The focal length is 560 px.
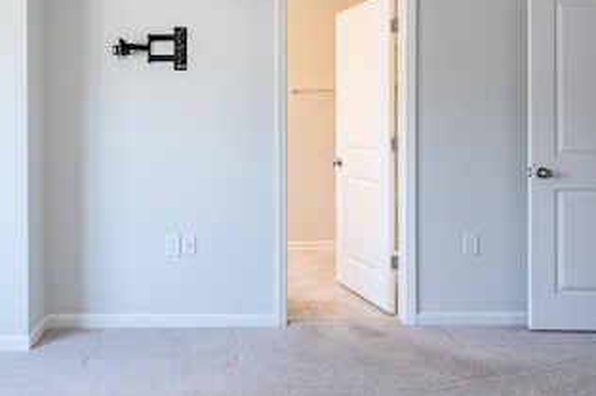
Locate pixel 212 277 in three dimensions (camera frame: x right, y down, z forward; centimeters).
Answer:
(-53, 46, 338)

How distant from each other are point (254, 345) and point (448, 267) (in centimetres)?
128

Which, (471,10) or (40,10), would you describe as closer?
(40,10)

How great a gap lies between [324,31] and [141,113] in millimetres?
2756

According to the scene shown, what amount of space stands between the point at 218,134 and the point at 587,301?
2.32 metres

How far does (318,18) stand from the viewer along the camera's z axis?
5385 millimetres

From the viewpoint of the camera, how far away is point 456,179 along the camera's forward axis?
361 cm

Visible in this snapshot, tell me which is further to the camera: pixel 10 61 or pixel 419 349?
pixel 419 349

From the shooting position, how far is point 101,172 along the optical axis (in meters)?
3.18

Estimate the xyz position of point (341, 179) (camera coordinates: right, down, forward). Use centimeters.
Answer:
(29, -16, 433)

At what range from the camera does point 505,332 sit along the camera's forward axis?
3626 mm

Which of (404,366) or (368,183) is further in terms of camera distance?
(368,183)

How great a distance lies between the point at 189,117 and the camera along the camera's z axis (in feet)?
10.6

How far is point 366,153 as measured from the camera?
3.93 m

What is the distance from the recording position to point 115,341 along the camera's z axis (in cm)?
310

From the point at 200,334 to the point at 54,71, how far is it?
1.74 metres

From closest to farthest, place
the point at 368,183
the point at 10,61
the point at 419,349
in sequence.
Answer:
the point at 10,61, the point at 419,349, the point at 368,183

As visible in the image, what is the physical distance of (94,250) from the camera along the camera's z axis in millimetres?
3223

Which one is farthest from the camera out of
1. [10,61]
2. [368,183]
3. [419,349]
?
[368,183]

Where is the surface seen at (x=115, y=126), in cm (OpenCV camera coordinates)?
(-108, -42, 316)

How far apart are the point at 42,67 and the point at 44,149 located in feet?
1.57

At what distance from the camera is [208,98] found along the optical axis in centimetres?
325

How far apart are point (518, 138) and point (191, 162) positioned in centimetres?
196
